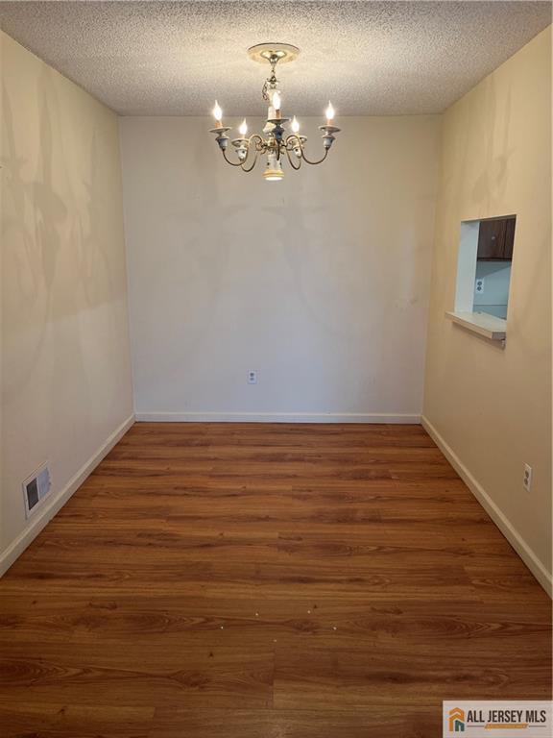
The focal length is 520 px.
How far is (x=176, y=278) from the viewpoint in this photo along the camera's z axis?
4344mm

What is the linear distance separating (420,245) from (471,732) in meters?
3.41

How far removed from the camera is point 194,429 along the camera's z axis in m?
4.47

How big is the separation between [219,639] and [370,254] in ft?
10.3

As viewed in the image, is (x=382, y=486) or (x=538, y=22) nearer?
(x=538, y=22)

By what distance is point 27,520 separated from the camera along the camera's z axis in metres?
2.74

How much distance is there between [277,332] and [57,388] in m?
1.95

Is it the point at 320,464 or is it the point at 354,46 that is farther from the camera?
the point at 320,464

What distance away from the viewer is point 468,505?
3.16m

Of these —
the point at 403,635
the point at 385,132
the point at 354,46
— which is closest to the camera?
the point at 403,635

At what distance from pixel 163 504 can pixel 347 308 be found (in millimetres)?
2205

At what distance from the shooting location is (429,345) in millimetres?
4336

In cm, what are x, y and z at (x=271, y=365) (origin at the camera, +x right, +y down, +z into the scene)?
(-5, -3, 452)

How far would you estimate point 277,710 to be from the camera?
5.90 feet

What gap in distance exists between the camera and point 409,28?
2.37m

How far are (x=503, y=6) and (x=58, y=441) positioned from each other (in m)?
3.11

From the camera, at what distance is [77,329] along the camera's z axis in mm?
3336

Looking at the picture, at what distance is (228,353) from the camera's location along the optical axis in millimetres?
4492

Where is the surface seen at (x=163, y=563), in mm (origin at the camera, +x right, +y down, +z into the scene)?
(-567, 977, 2611)

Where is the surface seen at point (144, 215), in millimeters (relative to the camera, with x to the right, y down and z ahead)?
(-1076, -1248, 4238)

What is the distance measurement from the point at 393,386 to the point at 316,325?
864mm

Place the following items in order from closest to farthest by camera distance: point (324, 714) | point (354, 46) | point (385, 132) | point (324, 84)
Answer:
1. point (324, 714)
2. point (354, 46)
3. point (324, 84)
4. point (385, 132)

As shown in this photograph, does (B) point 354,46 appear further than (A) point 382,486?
No
